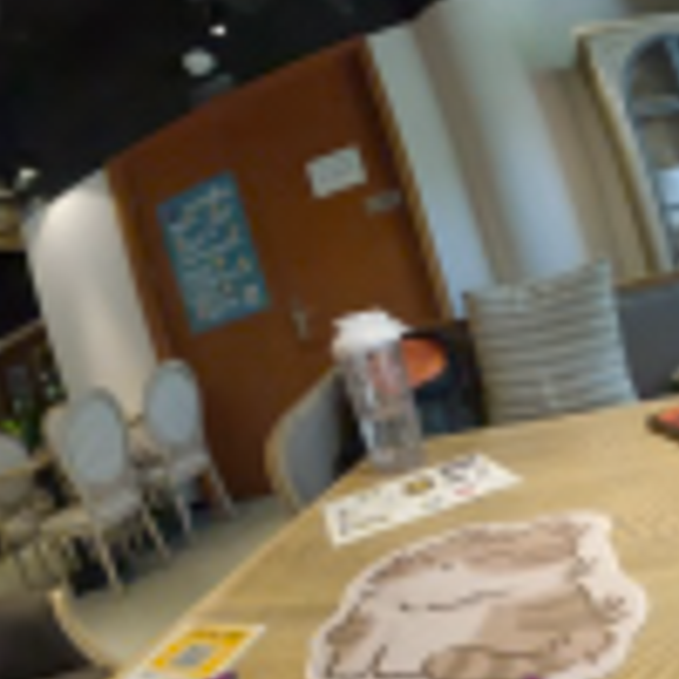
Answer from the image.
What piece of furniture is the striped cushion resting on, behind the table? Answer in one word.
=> Sofa
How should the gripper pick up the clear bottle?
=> Gently around its body, keeping it upright.
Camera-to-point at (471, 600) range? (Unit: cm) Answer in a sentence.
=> In this image, the depth of the point at (471, 600) is roughly 39 cm.
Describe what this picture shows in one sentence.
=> A blurry, tilted view of a café-like room with a clear white-lidded bottle and some printed papers on a light wooden table, and chairs, a striped cushion and a brown door behind it.
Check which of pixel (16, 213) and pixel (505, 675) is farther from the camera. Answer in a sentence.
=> Checking pixel (16, 213) against pixel (505, 675), the farther from the camera turns out to be pixel (16, 213).
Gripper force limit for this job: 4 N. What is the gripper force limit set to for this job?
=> 4 N
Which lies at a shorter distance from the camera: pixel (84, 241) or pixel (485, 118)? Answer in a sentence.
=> Of pixel (485, 118) and pixel (84, 241), the one nearer the lens is pixel (485, 118).
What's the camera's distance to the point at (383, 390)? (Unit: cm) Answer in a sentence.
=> Seen from the camera, the point at (383, 390) lies at a depth of 78 cm.
